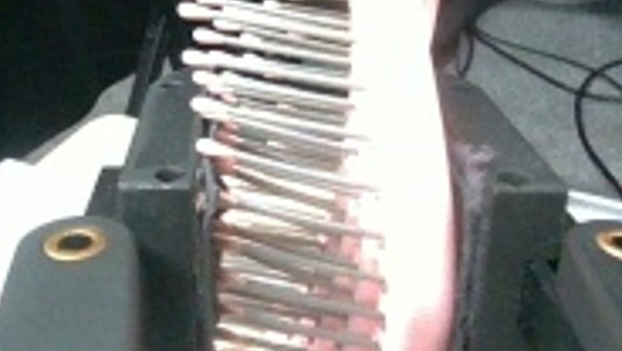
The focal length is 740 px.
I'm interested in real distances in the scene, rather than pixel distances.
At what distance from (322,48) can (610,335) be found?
0.160 ft

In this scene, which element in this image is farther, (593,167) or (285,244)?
(593,167)

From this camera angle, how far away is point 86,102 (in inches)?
56.95

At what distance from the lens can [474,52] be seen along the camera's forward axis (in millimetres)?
1680

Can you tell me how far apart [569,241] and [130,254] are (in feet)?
0.142

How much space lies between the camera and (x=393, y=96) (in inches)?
3.37

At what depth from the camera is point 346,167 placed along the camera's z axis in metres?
0.090

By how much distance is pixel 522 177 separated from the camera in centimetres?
8.1

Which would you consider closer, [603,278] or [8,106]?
[603,278]

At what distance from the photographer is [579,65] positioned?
1569 mm

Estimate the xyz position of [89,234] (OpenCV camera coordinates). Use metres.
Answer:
(-0.022, 0.006, 0.073)

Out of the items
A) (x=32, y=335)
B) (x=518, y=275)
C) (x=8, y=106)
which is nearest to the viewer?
(x=32, y=335)

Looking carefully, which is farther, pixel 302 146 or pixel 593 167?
pixel 593 167

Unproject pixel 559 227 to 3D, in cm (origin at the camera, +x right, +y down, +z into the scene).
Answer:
(2.6, 0.5, 8.1)

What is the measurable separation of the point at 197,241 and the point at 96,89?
1.456 m

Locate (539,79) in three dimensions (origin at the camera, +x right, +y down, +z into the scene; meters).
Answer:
(0.467, -0.203, 1.561)

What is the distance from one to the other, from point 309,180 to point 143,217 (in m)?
0.021

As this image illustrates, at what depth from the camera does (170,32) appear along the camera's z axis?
1483 millimetres

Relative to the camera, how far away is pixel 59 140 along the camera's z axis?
4.580 feet

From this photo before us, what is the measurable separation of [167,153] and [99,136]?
519 millimetres

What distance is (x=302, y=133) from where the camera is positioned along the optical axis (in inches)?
3.52

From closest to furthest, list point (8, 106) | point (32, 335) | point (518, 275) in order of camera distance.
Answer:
1. point (32, 335)
2. point (518, 275)
3. point (8, 106)
